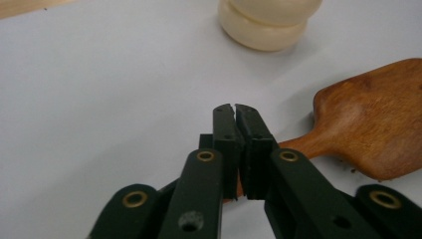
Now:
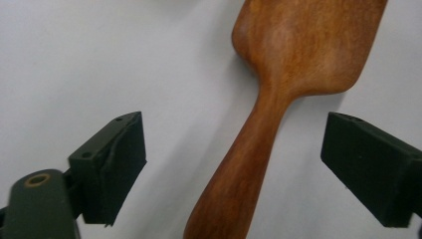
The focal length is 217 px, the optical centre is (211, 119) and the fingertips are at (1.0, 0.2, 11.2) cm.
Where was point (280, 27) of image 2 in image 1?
[354, 105]
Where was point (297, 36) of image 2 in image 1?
[362, 117]
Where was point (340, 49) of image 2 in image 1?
[390, 146]
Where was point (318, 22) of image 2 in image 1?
[385, 120]
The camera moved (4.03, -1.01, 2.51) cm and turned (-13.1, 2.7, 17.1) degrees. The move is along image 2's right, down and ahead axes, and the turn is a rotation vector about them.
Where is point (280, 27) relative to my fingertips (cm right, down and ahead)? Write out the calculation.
Match in image 1: (354, 105)
Lens distortion: small
Corrected for the turn = (354, 105) rotated by (13.1, -2.7, -17.1) degrees = (330, 13)
Shift in x = 330 - 280 = 50 px
Pixels from centre = 330 - 211 = 119 px
Depth = (focal length * move right - pixels from centre * move ahead) / shift = (217 * 4.03 - 119 * 2.51) / 50 = (874.51 - 298.69) / 50 = 575.82 / 50 = 11.5 cm
Right of the camera = (x - centre x) * depth / focal length = (280 - 211) * 11.5 / 217 = 3.7 cm
Down from the camera = (y - centre y) * depth / focal length = (27 - 119) * 11.5 / 217 = -4.9 cm
From the fingertips = (right, down, depth) - fingertips = (3.7, -4.9, 11.5) - (1.0, 0.2, 11.2) = (2.7, -5.1, 0.3) cm
Between the fingers? no
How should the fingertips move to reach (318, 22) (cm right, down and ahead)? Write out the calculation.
Match in image 1: (385, 120)
Lens distortion: small
Corrected for the turn = (385, 120) rotated by (13.1, -2.7, -17.1) degrees = (363, 20)
Shift in x = 363 - 318 = 45 px
Pixels from centre = 363 - 211 = 152 px
Depth = (focal length * move right - pixels from centre * move ahead) / shift = (217 * 4.03 - 152 * 2.51) / 45 = (874.51 - 381.52) / 45 = 492.99 / 45 = 11.0 cm
Right of the camera = (x - centre x) * depth / focal length = (318 - 211) * 11.0 / 217 = 5.4 cm
Down from the camera = (y - centre y) * depth / focal length = (22 - 119) * 11.0 / 217 = -4.9 cm
From the fingertips = (right, down, depth) - fingertips = (5.4, -4.9, 11.0) - (1.0, 0.2, 11.2) = (4.4, -5.1, -0.2) cm
Between the fingers? no
